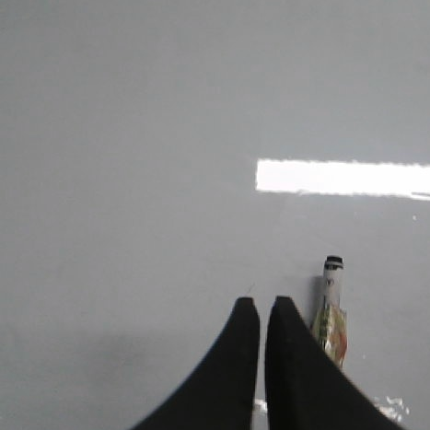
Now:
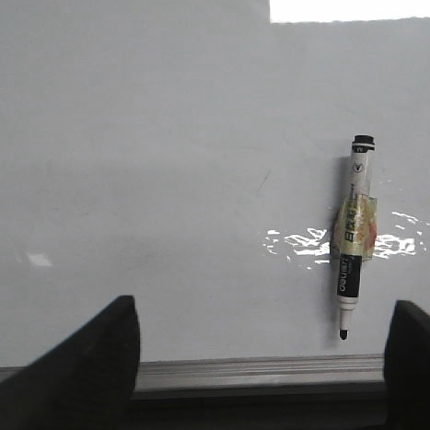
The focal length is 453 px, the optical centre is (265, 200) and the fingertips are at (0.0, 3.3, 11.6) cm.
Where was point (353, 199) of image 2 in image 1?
[325, 309]
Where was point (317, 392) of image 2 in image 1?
out of view
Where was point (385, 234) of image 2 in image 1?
[354, 346]
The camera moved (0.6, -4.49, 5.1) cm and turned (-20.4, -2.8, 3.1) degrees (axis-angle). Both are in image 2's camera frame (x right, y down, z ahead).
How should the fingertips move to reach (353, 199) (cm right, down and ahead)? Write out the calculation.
Match in image 1: (325, 309)
Lens distortion: small
Corrected for the turn = (325, 309) rotated by (20.4, 2.8, -3.1) degrees = (348, 142)
Parallax in y = 142 − 199 = -57 px
Pixels from centre = 142 − 200 = -58 px
Depth = (focal length × move down − pixels from centre × move ahead) ÷ parallax = (453 × (-4.49) − (-58) × 5.1) ÷ (-57) = (-2033.97 − (-295.8)) ÷ (-57) = -1738.17 ÷ (-57) = 30.5 cm
Right of the camera = (x − centre x) × depth ÷ focal length = (353 − 265) × 30.5 ÷ 453 = 5.9 cm
Down from the camera = (y − centre y) × depth ÷ focal length = (199 − 200) × 30.5 ÷ 453 = -0.1 cm
Offset = (right, down, depth) − fingertips = (5.9, -0.1, 30.5) − (0.0, 3.3, 11.6) = (5.9, -3.4, 18.9) cm
Would the fingertips close on that exact spot? no
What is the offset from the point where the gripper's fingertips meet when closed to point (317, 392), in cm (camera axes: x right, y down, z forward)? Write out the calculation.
Match in image 1: out of view, so can't triangulate
Depth by eye ≈ 32.0 cm
Right of the camera ≈ 3.6 cm
Down from the camera ≈ 13.4 cm
Offset = (right, down, depth) − fingertips = (3.6, 13.4, 32.0) − (0.0, 3.3, 11.6) = (3.6, 10.1, 20.4) cm
Would the fingertips close on that exact spot? no
